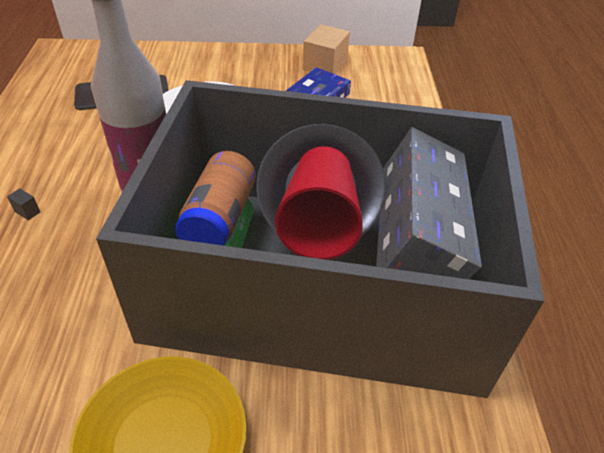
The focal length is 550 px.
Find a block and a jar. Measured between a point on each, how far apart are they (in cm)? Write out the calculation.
Block: at (23, 204), depth ≈ 70.6 cm
Jar: at (217, 200), depth ≈ 58.1 cm
Gap across the image ≈ 26.7 cm
Depth gap = 70.6 - 58.1 = 12.5 cm
Total distance = √(gap across the image² + depth gap²) = √(26.7² + 12.5²) = 29.5 cm
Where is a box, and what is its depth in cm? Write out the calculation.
Pixel: (427, 211)
Opposite edges: (385, 199), (472, 205)
Span in the image = √((472 - 385)² + (205 - 199)²) = 87 px
True span ≈ 8.8 cm
Depth = focal length · true span / span in the image = 550 · 8.8 / 87 = 55.6 cm
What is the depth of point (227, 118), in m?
0.67
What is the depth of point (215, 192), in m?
0.59
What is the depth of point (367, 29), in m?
1.19
